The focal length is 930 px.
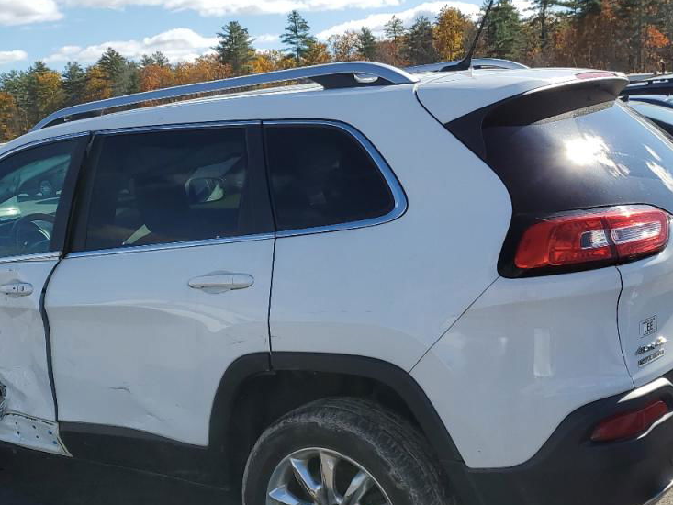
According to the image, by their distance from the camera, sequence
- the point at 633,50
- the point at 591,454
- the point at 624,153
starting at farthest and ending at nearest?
the point at 633,50, the point at 624,153, the point at 591,454

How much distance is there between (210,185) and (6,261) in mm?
1175

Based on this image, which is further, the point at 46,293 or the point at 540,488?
the point at 46,293

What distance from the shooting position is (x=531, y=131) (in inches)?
120

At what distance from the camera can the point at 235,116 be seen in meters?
3.52

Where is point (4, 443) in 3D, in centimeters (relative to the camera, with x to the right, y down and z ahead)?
(-155, 89, 422)

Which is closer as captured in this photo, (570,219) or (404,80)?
(570,219)

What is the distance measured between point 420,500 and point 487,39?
74.6m

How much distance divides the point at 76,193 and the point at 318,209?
128 centimetres

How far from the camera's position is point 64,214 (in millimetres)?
3936

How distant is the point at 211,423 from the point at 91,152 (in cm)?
133

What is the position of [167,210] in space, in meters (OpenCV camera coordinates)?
(-0.66, -0.16, 3.63)

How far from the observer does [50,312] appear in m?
3.83

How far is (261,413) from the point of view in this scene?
11.3ft

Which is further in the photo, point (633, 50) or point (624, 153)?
point (633, 50)

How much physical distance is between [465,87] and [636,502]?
1423mm

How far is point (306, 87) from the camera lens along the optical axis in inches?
142

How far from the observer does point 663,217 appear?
303 centimetres

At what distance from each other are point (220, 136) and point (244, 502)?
4.50 ft

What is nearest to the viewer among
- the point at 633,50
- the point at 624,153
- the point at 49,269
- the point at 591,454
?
the point at 591,454

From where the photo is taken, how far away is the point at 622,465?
2.79 metres

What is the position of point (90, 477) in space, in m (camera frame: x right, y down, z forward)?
(-1.30, 1.19, 4.81)

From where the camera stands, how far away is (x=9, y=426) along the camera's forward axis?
415 centimetres
